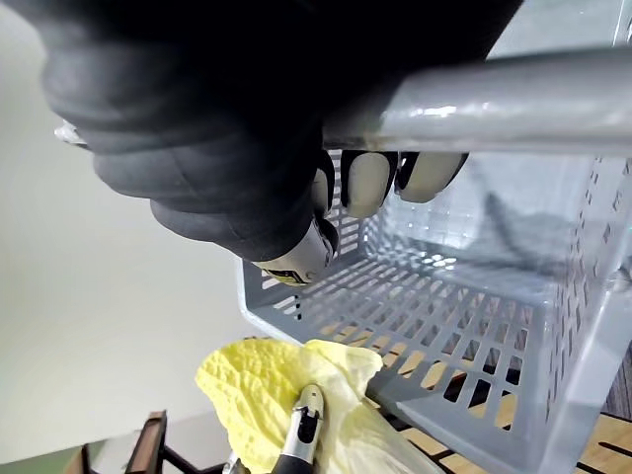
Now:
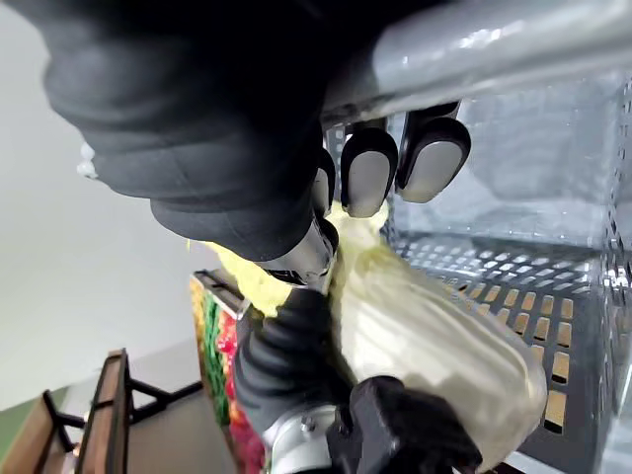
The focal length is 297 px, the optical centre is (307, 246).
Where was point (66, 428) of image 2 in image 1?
out of view
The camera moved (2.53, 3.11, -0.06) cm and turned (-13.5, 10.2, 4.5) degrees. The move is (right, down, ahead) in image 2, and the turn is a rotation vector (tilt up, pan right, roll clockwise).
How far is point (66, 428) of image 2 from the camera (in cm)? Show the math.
Same point in image 1: out of view, so can't triangulate
Estimated depth ≈ 91.0 cm
